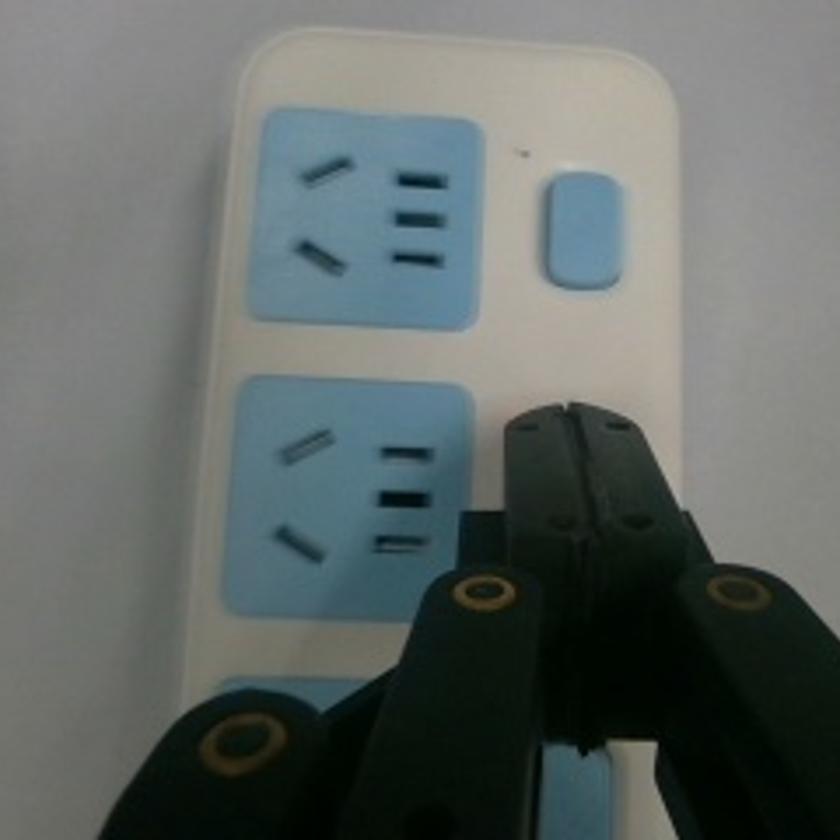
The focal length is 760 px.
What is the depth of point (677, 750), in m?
0.071
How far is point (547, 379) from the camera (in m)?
0.116
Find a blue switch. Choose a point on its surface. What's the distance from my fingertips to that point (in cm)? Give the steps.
Where the fingertips would meet: at (561, 470), depth ≈ 11.4 cm
Blue switch: at (582, 218), depth ≈ 11.9 cm
Ahead = object depth - fingertip depth = 11.9 - 11.4 = 0.5 cm
Right of the fingertips ≈ 0.4 cm
Down from the fingertips ≈ -3.9 cm
Distance = sqrt(ahead^2 + right^2 + down^2) = sqrt(0.5^2 + 0.4^2 + (-3.9)^2) = 4.0 cm
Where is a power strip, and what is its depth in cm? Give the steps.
Location: (449, 288)
Opposite edges: (209, 363), (678, 392)
Size in pixels = sqrt((678 - 209)^2 + (392 - 363)^2) = 470 px
Real size ≈ 7.1 cm
Depth = focal length * real size / size in pixels = 760 * 7.1 / 470 = 11.5 cm
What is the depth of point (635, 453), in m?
0.088
